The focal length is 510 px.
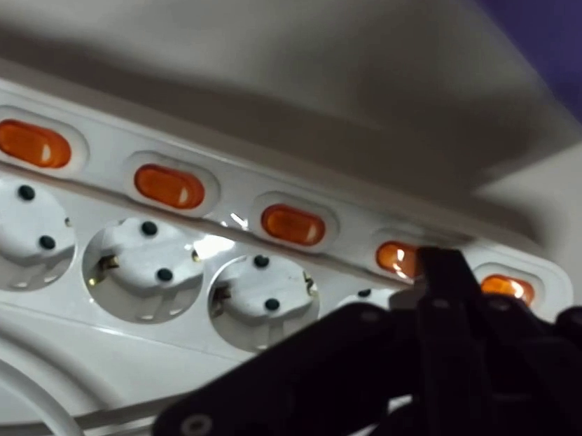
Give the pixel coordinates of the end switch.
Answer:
(508, 287)

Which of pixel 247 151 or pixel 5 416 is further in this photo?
pixel 5 416

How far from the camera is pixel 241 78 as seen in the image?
0.19 meters

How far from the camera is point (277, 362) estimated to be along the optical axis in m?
0.10

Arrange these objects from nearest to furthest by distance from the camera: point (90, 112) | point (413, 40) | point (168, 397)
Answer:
point (90, 112) < point (413, 40) < point (168, 397)

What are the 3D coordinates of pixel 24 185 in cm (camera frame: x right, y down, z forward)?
(-9.2, -1.1, 19.1)

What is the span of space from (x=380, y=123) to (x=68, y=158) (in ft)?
0.36

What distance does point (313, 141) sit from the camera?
0.660 feet

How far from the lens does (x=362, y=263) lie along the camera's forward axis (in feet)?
0.60

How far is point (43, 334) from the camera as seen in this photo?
9.12 inches

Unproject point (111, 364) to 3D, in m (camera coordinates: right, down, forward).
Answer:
(-0.079, 0.065, 0.237)

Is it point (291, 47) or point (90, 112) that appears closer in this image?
point (90, 112)

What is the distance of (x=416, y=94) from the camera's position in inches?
7.67

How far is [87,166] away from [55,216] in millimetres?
30

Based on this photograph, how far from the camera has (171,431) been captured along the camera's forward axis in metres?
0.09

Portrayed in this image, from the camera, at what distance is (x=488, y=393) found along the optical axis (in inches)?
3.35

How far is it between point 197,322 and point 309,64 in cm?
10.2

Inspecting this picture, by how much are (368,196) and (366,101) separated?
0.139ft
